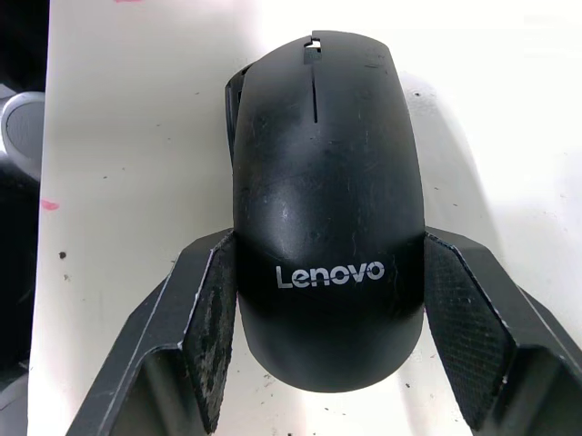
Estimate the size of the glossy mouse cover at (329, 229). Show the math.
Physical size ≈ 10.1 cm
Endpoints: (317, 32), (339, 391)
Size in the image = √((339 − 317)² + (391 − 32)²) = 360 px
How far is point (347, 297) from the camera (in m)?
0.081
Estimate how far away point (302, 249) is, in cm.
8.3
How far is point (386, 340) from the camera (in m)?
0.086
